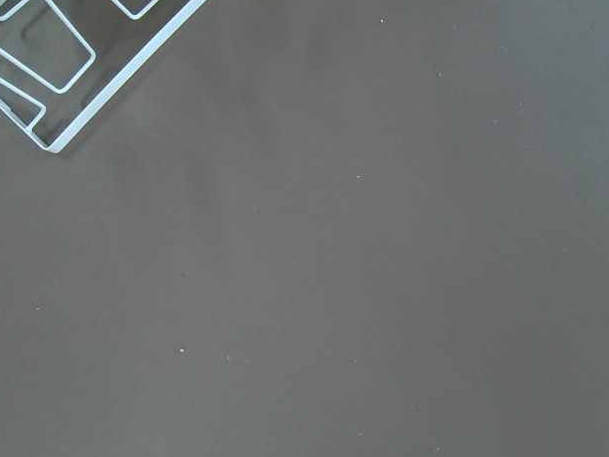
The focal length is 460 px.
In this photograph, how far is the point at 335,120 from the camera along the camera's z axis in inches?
15.09

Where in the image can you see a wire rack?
(120, 79)

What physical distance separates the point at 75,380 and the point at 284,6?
0.354m

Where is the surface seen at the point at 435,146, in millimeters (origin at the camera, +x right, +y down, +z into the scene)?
(107, -67, 380)

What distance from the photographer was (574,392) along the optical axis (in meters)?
0.365

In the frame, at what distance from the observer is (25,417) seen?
14.77 inches

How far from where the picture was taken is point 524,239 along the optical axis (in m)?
0.373

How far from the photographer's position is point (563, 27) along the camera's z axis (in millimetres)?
383

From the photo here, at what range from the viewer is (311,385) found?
371 mm

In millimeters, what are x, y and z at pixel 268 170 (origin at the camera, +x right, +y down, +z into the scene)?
(-30, -48, 382)

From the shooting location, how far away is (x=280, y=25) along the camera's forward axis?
389 mm

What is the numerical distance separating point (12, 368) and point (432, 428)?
13.53 inches

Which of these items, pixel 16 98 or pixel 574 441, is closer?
pixel 574 441

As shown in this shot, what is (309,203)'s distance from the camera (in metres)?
0.380

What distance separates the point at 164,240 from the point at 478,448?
302 millimetres

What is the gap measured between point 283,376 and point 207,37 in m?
0.288
